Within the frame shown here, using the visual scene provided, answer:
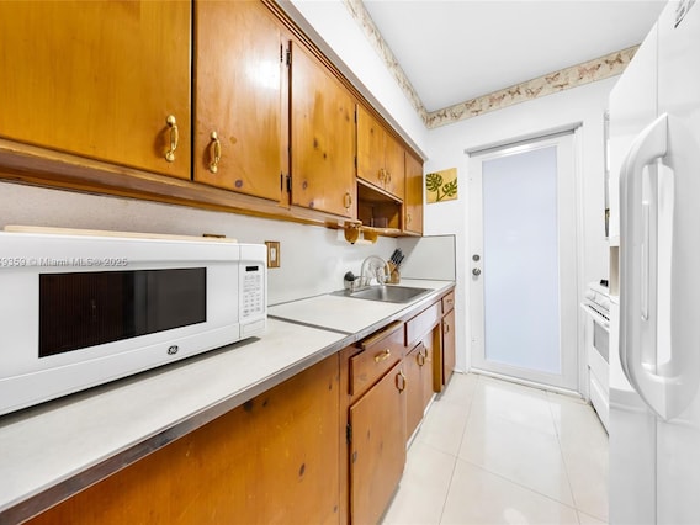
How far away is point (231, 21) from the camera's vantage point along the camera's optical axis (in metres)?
0.81

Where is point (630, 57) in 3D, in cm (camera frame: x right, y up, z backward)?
(196, 142, -163)

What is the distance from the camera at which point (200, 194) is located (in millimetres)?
845

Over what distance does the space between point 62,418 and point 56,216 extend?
1.94 feet

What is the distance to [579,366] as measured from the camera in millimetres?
1821

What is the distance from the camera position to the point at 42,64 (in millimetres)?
513

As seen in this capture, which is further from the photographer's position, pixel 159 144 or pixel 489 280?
pixel 489 280

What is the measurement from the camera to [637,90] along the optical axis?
0.58m

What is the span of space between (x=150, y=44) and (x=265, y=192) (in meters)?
0.44

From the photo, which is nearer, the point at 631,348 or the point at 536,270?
the point at 631,348

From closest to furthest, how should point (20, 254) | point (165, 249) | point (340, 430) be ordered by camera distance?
point (20, 254) < point (165, 249) < point (340, 430)

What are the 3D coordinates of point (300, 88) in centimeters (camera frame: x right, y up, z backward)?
(-20, 72, -106)

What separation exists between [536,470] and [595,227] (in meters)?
1.64

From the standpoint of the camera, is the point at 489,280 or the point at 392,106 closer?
the point at 392,106

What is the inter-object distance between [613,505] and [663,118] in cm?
91

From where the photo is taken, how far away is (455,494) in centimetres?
116

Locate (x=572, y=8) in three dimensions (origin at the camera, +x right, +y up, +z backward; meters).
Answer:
(1.29, 1.46, -1.37)

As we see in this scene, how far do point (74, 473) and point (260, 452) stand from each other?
0.35 m

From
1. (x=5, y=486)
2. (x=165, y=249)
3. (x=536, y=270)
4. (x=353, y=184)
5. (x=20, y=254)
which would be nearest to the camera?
(x=5, y=486)

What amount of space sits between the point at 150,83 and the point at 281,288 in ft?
3.02

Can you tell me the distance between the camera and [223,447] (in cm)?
52

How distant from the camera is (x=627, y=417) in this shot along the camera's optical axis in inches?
22.8

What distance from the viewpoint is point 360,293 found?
1784 mm
